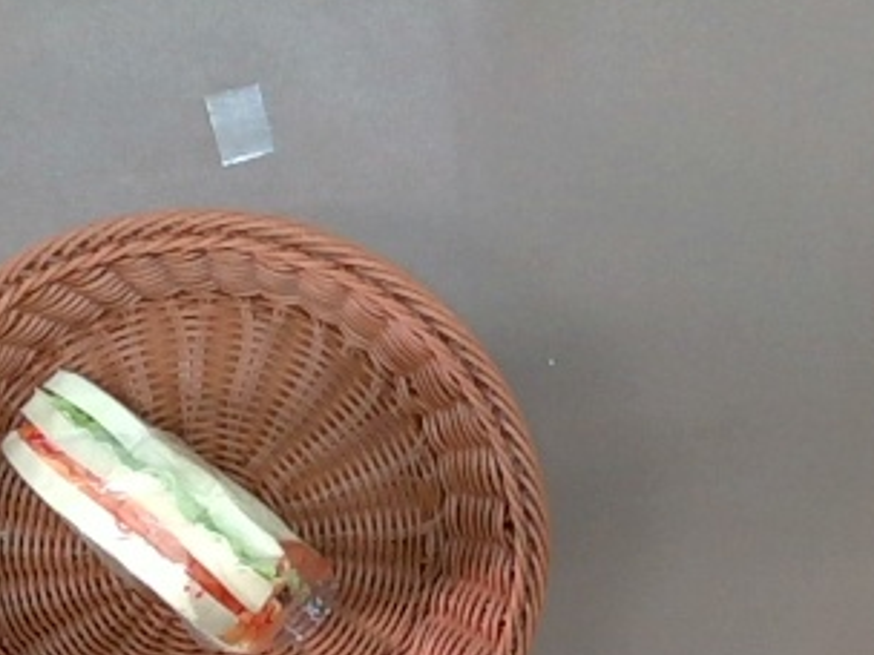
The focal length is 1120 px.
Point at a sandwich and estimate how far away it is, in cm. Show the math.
Pixel: (159, 515)
Endpoints: (30, 397), (298, 627)
Size in pixels = sqrt((298 - 30)^2 + (627 - 397)^2) = 353 px
Actual size ≈ 14.2 cm
Depth = focal length * actual size / size in pixels = 1120 * 14.2 / 353 = 45.1 cm
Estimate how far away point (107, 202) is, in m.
0.49
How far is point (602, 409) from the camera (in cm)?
52.1
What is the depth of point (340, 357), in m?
0.49
